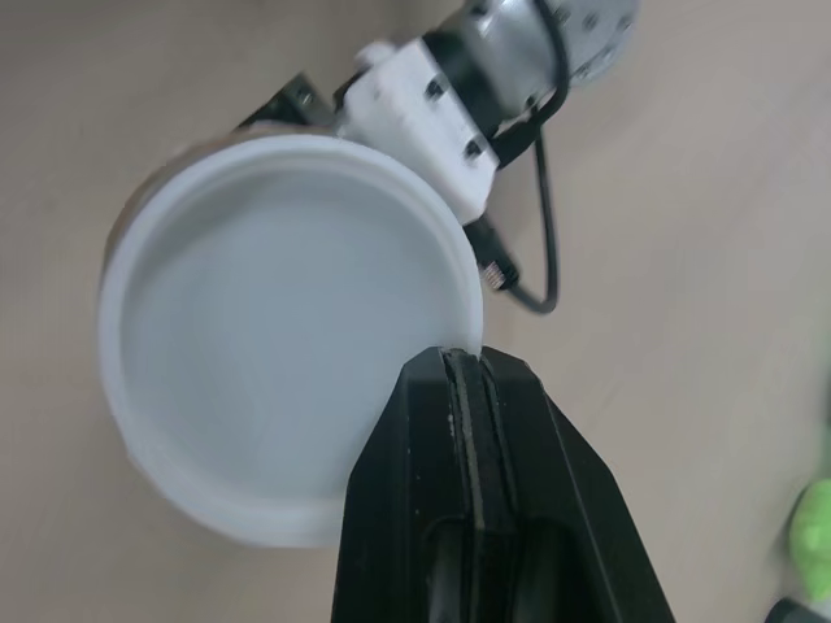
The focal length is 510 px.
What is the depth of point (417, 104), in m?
0.15
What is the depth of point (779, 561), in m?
0.47
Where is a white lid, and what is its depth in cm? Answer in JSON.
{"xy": [278, 279], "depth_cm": 9.5}
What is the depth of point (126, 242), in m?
0.07
